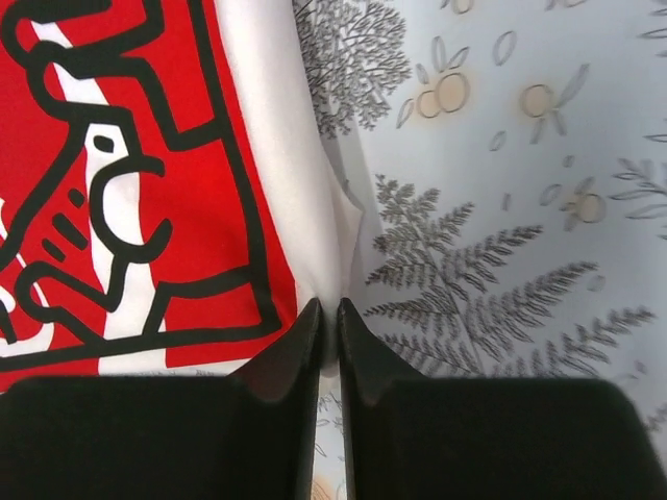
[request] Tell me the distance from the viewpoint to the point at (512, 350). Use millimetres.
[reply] Roughly 134 millimetres.
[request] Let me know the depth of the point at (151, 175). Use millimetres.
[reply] About 160 millimetres from the camera.
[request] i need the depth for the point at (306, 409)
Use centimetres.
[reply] Looks like 10.1 centimetres.
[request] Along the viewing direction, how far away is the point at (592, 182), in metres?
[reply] It's about 0.112 metres away.
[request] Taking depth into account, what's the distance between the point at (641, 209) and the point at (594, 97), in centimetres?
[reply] roughly 3.3 centimetres
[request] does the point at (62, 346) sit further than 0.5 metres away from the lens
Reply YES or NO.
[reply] NO
